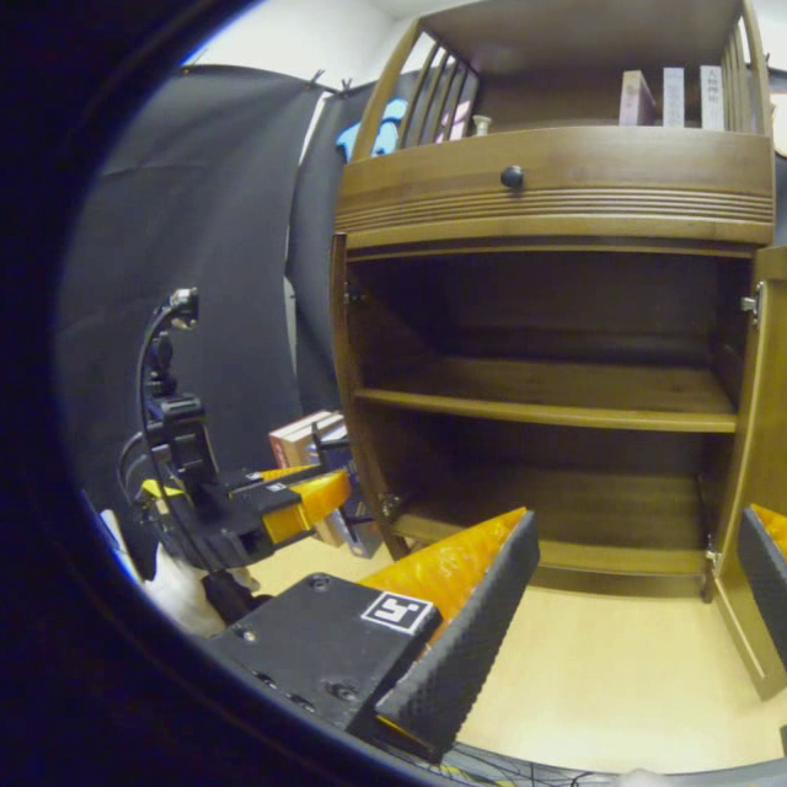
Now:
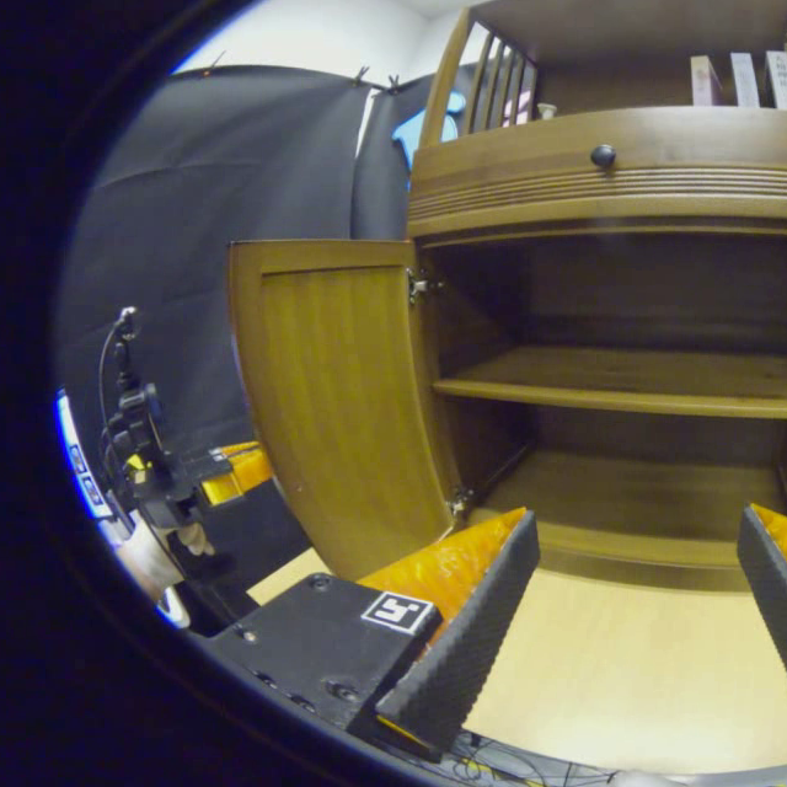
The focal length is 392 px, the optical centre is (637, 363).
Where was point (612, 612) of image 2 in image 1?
[536, 617]
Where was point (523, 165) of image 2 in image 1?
[441, 183]
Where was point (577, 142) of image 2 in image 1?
[495, 160]
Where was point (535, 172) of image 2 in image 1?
[451, 191]
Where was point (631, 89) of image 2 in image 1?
[564, 101]
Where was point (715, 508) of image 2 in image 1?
[633, 516]
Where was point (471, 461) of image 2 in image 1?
[396, 470]
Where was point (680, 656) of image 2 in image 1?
[603, 659]
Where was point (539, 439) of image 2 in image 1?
[458, 449]
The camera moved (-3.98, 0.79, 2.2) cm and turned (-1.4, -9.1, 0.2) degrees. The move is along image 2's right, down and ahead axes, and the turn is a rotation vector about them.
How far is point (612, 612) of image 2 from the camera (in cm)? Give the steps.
Match in image 1: (536, 617)
Lens distortion: too large to triangulate
Depth by eye ≈ 49.3 cm
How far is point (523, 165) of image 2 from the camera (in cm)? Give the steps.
Match in image 1: (441, 183)
Lens distortion: too large to triangulate
Depth by eye ≈ 38.2 cm
